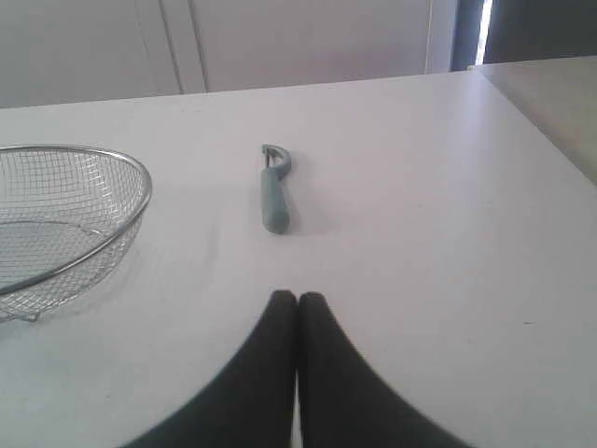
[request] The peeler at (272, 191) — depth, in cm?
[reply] approx. 42.8 cm
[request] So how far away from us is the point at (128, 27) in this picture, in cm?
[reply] approx. 100.4 cm
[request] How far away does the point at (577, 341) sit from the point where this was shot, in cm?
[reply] approx. 28.6 cm
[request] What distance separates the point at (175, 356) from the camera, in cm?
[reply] approx. 30.7 cm
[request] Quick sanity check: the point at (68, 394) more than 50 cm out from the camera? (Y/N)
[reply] N
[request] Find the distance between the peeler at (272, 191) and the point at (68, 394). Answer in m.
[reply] approx. 0.225 m
